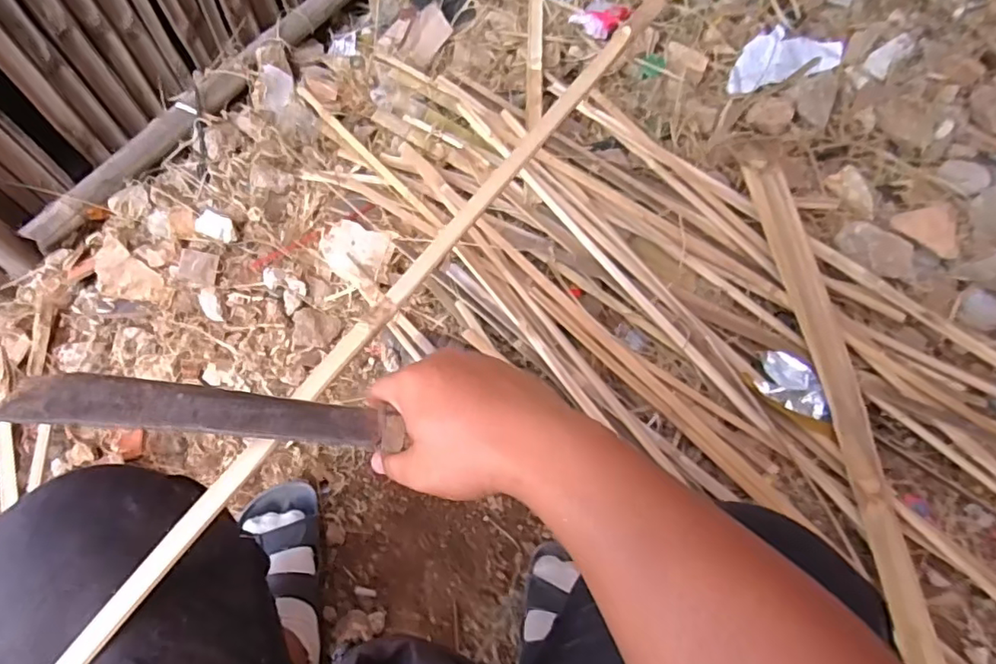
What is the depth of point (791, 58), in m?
0.94
